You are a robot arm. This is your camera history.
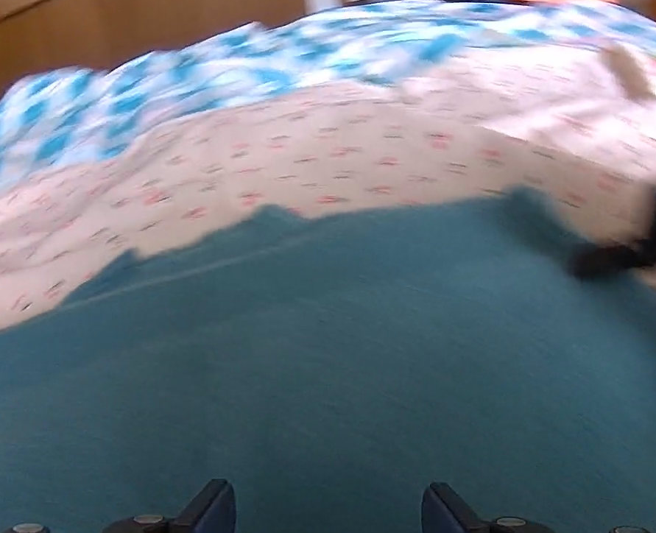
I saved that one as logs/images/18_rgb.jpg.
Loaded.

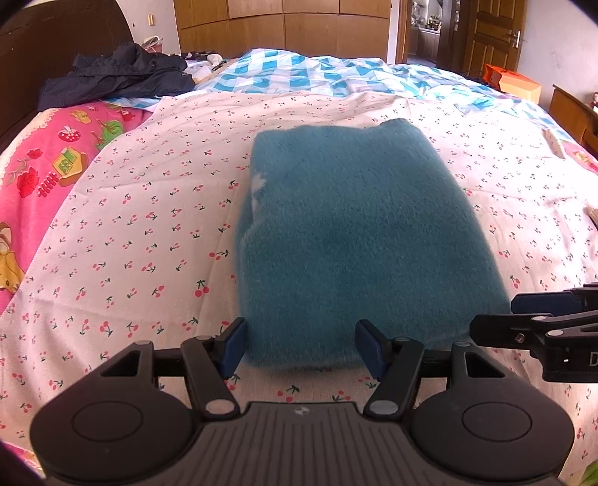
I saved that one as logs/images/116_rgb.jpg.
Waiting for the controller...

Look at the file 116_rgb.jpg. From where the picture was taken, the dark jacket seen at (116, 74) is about 440mm away.
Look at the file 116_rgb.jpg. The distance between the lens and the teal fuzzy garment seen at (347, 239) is 197mm.
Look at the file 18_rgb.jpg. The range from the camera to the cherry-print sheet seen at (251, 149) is 475mm.
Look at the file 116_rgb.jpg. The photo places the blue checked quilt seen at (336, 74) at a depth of 708mm.
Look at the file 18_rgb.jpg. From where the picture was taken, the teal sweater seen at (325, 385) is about 242mm away.
